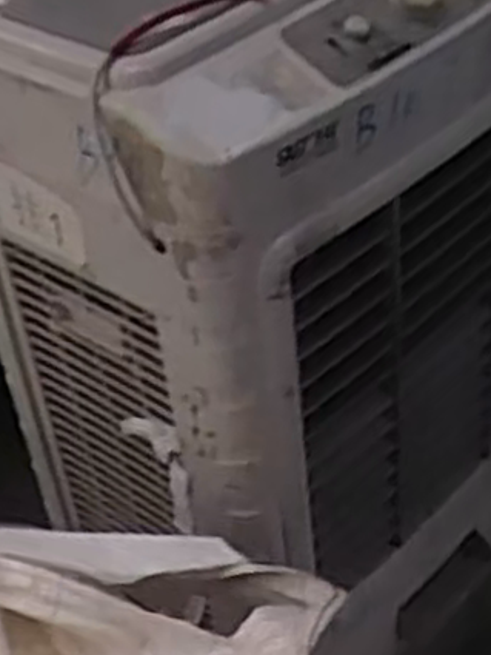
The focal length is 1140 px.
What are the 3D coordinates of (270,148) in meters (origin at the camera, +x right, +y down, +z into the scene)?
(0.019, -0.131, 0.863)

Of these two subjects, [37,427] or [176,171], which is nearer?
[176,171]

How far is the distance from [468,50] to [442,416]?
40.2 centimetres

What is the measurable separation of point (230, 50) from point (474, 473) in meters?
0.675

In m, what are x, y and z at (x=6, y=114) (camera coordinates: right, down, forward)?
(-0.190, -0.168, 0.940)

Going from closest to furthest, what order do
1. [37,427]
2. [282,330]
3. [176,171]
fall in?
[176,171], [282,330], [37,427]

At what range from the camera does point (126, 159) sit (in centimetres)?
85.3

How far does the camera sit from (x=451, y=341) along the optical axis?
47.28 inches

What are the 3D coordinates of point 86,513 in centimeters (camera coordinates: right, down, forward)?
(-17.7, 20.9, 126.9)

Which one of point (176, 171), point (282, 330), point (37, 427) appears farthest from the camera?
point (37, 427)

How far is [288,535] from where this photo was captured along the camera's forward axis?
1065 mm

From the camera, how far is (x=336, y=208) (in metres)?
0.938

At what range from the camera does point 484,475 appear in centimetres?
138.3

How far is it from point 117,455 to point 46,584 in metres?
0.358

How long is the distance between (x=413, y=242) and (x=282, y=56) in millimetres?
230

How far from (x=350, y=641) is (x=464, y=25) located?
0.671m

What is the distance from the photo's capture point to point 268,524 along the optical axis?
3.454 ft

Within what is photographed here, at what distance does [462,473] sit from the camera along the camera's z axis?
1.335 metres

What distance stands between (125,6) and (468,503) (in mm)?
711

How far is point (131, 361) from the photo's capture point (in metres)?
1.032

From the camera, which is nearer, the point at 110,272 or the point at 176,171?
the point at 176,171

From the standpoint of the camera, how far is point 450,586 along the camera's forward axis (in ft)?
4.699
